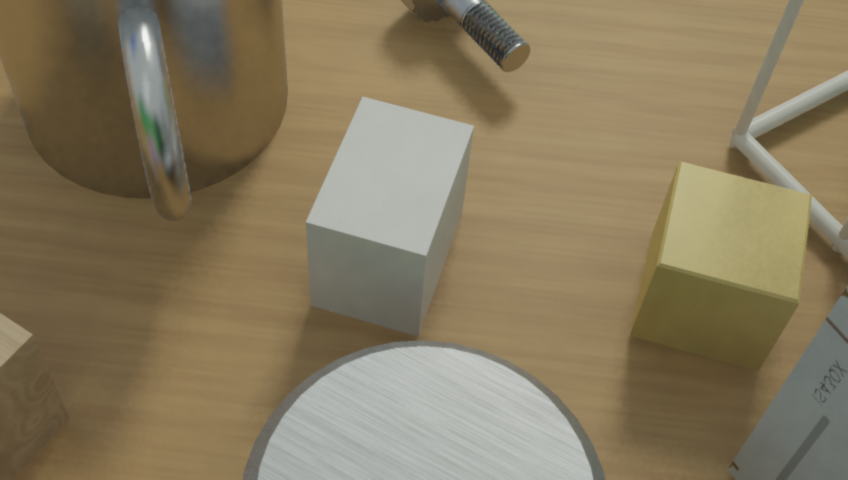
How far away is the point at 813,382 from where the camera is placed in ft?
0.83

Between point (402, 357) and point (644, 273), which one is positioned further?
point (644, 273)

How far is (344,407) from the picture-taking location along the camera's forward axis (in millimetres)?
270

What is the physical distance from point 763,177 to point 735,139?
15mm

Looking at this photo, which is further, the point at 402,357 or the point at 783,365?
the point at 783,365

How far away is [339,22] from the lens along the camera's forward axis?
392mm

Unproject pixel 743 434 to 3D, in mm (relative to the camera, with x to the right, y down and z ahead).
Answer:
(86, 53, 310)

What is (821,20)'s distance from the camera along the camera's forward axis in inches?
15.97

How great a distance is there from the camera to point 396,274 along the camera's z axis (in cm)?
30.0

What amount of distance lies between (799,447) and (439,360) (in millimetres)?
87

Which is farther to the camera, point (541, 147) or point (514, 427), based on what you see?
point (541, 147)

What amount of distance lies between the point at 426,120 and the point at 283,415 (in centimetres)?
9.4

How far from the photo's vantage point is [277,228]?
13.44 inches

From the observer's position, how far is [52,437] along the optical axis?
0.30m

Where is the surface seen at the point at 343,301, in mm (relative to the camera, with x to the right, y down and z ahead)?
(-22, 17, 319)

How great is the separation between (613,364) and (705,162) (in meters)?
0.08

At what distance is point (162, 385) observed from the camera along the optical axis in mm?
309

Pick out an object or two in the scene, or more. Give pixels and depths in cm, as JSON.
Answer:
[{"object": "bolt", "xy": [478, 28], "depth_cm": 37.0}]
